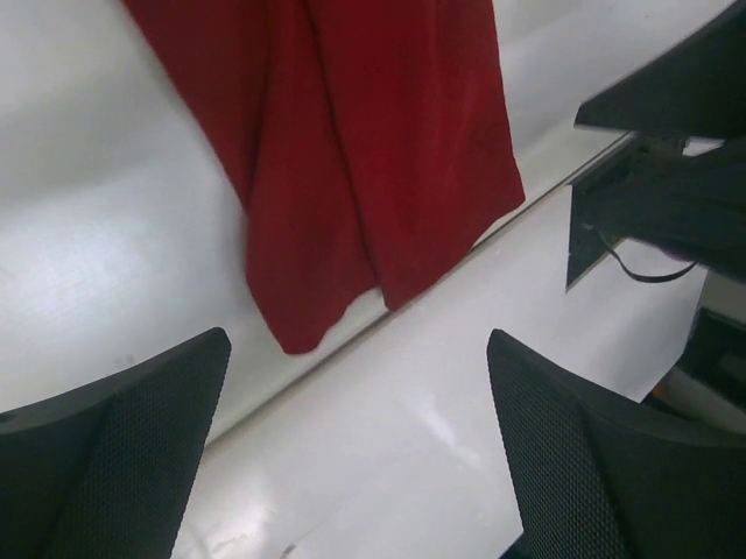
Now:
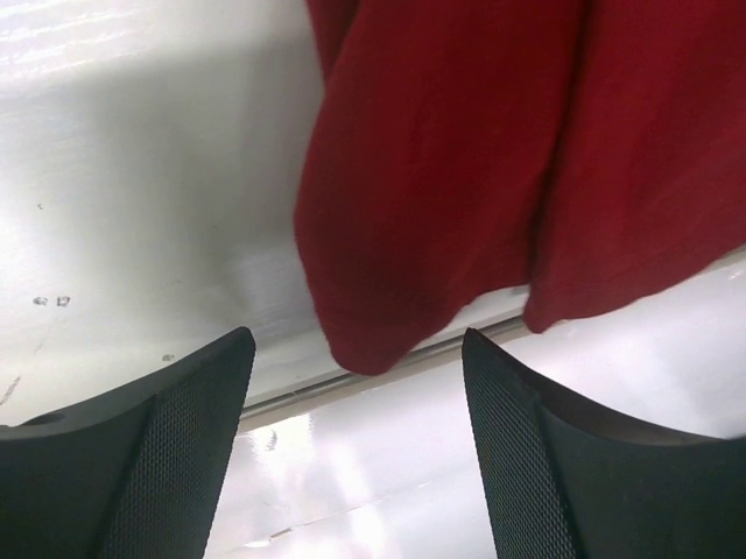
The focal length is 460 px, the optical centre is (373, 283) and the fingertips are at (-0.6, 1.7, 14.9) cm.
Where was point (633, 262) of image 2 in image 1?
[425, 256]
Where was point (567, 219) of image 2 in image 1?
[378, 243]
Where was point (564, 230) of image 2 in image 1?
[380, 248]
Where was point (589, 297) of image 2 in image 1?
[414, 283]
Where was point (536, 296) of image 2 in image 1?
[385, 290]
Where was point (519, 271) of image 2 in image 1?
[370, 279]
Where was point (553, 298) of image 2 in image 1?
[393, 287]
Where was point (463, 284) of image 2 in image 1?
[342, 291]
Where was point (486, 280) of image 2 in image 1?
[354, 287]
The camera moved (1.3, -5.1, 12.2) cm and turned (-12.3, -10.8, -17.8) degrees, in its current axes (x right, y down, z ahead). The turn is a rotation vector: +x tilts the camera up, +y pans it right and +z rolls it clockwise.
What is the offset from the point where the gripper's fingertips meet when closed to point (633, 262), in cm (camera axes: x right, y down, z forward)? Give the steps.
Match in image 1: (425, 256)
Lens distortion: small
Corrected for the turn = (425, 256) rotated by (12.3, 10.8, 17.8) degrees = (540, 185)
Shift in x = 540 - 633 = -93 px
Pixels from centre = 540 - 373 = 167 px
Depth = (focal length * move right - pixels from centre * move ahead) / shift = (460 * 1.3 - 167 * 12.2) / (-93) = (598 - 2037.4) / (-93) = -1439.4 / (-93) = 15.5 cm
Right of the camera = (x - centre x) * depth / focal length = (633 - 373) * 15.5 / 460 = 8.8 cm
Down from the camera = (y - centre y) * depth / focal length = (262 - 283) * 15.5 / 460 = -0.7 cm
Offset = (right, down, depth) - fingertips = (8.8, -0.7, 15.5) - (-0.6, 1.7, 14.9) = (9.4, -2.4, 0.6) cm
Between the fingers? no
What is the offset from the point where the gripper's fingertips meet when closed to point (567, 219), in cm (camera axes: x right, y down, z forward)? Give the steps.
Match in image 1: (378, 243)
Lens distortion: small
Corrected for the turn = (378, 243) rotated by (12.3, 10.8, 17.8) degrees = (496, 157)
Shift in x = 496 - 567 = -71 px
Pixels from centre = 496 - 373 = 123 px
Depth = (focal length * move right - pixels from centre * move ahead) / shift = (460 * 1.3 - 123 * 12.2) / (-71) = (598 - 1500.6) / (-71) = -902.6 / (-71) = 12.7 cm
Right of the camera = (x - centre x) * depth / focal length = (567 - 373) * 12.7 / 460 = 5.4 cm
Down from the camera = (y - centre y) * depth / focal length = (219 - 283) * 12.7 / 460 = -1.8 cm
Offset = (right, down, depth) - fingertips = (5.4, -1.8, 12.7) - (-0.6, 1.7, 14.9) = (6.0, -3.5, -2.2) cm
Between the fingers? no
